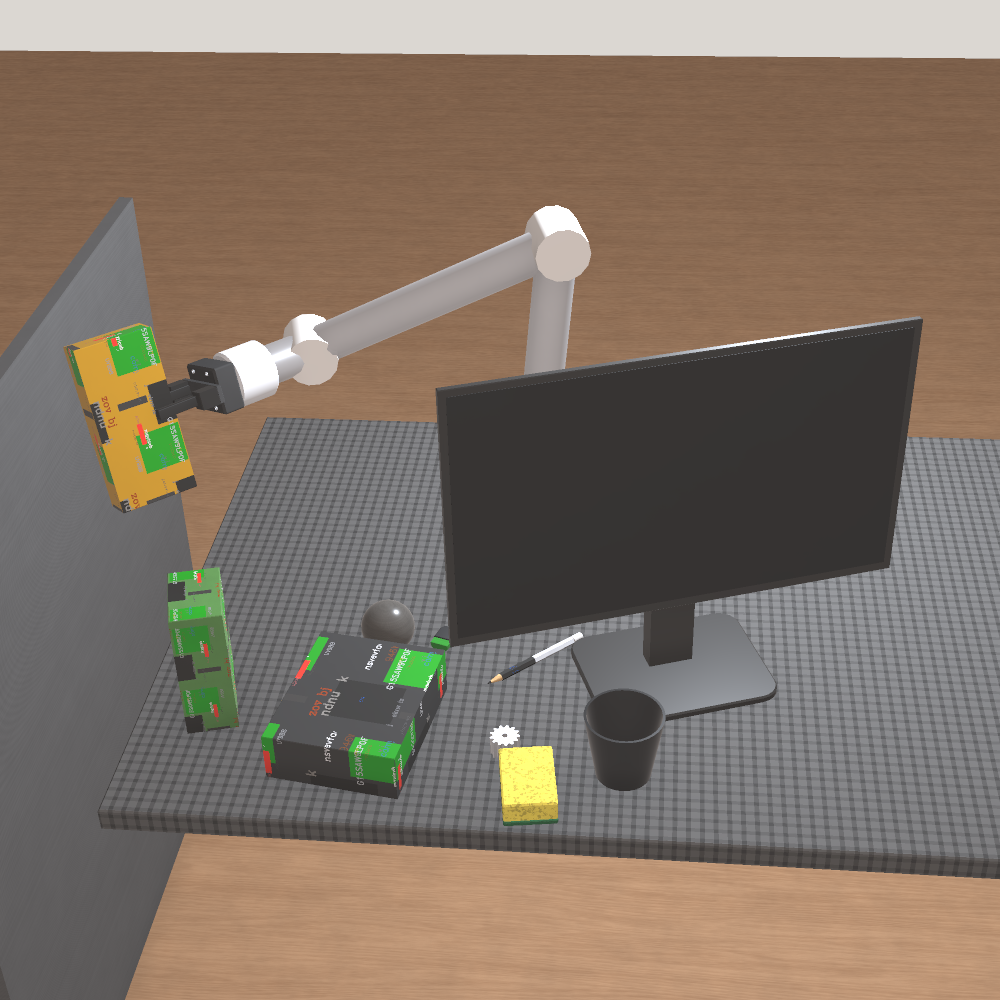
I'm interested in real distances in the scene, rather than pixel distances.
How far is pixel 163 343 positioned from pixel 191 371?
2292mm

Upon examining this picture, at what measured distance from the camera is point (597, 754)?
1.766 metres

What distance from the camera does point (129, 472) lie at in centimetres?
186.3

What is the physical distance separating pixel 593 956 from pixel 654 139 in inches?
133.92

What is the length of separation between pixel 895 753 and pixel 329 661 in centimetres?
66.4

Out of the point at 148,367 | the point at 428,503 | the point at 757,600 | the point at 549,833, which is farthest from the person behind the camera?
the point at 428,503

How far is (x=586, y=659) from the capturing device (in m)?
1.965

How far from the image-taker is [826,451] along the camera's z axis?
1.827 metres

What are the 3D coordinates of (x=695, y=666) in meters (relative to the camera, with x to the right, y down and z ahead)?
(0.238, 0.203, 1.949)

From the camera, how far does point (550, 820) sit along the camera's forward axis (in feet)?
5.727

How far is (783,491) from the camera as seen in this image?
6.046 ft

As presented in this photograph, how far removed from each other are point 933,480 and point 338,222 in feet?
9.273

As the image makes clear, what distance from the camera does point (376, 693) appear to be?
72.60 inches

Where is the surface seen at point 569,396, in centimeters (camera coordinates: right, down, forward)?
(7.4, -11.0, 169.9)

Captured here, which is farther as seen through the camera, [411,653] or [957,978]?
[957,978]

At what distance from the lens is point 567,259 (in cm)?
182.7

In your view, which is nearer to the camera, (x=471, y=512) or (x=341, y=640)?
(x=471, y=512)
